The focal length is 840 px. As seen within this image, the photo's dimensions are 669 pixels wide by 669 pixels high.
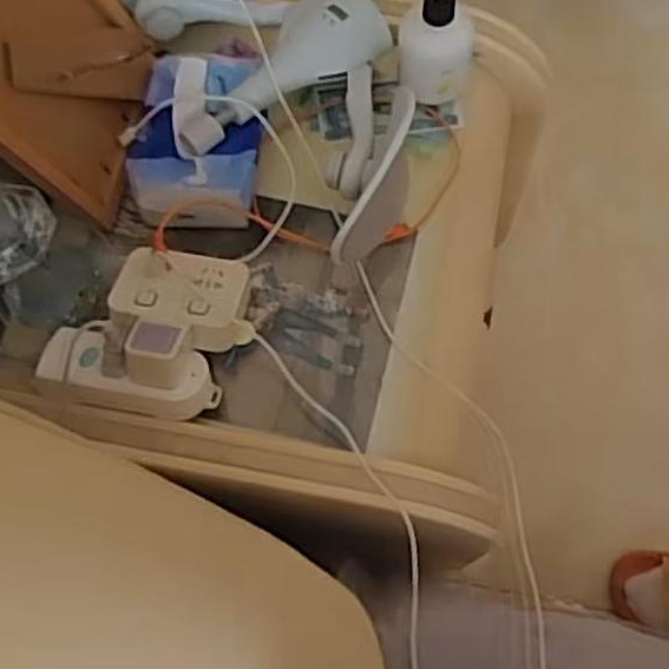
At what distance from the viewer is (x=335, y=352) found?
720 millimetres

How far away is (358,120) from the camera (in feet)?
2.37

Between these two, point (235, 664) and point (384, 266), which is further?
point (384, 266)

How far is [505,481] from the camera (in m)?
0.72

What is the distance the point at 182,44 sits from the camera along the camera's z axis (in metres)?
0.80

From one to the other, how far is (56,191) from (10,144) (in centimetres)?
6.2

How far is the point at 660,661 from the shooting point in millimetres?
706

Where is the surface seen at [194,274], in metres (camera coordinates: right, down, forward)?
(-0.115, -0.051, 0.697)

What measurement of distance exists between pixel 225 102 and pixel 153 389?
25.4cm

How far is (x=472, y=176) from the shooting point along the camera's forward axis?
1.25m

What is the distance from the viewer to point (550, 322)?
51.74 inches

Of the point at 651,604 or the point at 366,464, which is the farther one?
the point at 651,604

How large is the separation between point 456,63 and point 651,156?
70.1 cm

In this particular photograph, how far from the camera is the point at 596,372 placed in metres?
1.32

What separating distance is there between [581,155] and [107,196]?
0.82 m

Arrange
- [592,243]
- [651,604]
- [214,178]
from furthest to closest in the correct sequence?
[592,243]
[651,604]
[214,178]

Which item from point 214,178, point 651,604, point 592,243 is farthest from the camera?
point 592,243

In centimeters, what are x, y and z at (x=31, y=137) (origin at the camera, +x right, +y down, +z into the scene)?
(-23.5, -15.4, 65.9)

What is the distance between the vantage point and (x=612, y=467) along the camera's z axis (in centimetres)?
130.2

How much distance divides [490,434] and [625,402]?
66.6 cm

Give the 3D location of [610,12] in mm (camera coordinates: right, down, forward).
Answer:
(475, -554, 1387)

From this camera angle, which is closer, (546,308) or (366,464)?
(366,464)

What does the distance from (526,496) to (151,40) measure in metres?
0.87
